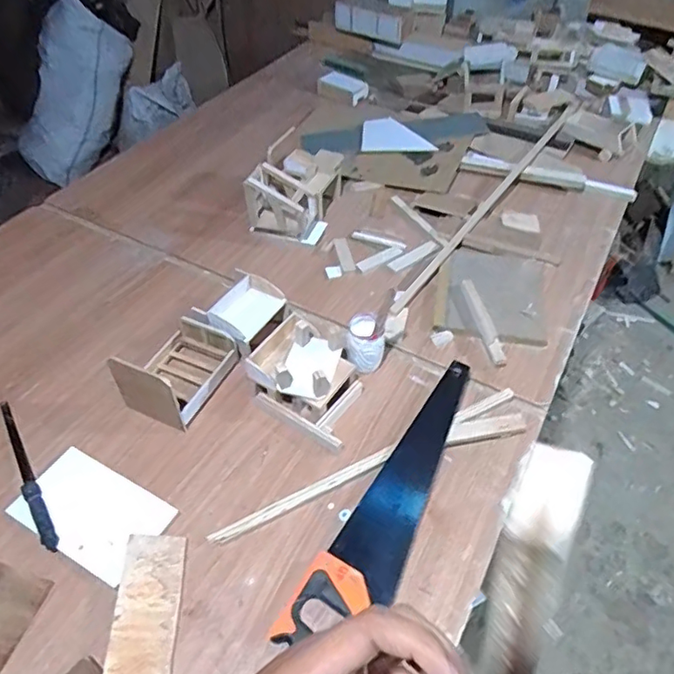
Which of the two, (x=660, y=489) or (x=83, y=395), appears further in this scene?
(x=660, y=489)

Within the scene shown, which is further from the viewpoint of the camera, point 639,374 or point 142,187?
point 639,374

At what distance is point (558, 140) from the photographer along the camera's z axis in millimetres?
1469

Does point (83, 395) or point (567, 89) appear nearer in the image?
point (83, 395)

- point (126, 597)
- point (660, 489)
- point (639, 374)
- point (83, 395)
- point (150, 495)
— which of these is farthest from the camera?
point (639, 374)

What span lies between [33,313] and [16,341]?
0.068 metres

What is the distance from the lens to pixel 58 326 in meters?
1.007

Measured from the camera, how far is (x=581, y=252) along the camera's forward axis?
119.6 cm

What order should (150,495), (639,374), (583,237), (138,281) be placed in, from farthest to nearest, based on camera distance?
1. (639,374)
2. (583,237)
3. (138,281)
4. (150,495)

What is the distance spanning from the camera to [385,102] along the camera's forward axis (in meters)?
1.678

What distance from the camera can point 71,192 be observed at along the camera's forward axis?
128.8 cm

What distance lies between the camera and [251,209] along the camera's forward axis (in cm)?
119.2

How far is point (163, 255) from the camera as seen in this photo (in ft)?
3.845

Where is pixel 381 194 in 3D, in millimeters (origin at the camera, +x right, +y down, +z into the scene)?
(107, -339, 1322)

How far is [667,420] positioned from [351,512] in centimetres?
144.2

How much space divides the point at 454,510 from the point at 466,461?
8.1 cm

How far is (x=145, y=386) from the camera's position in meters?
0.835

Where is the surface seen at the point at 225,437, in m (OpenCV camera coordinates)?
(-0.175, 0.158, 0.874)

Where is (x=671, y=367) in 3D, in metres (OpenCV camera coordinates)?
(1.172, 0.105, 1.944)

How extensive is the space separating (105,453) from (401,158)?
0.990 metres

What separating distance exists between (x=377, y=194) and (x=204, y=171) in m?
0.467

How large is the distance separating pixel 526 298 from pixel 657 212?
5.593 ft

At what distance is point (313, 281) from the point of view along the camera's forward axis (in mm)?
1123
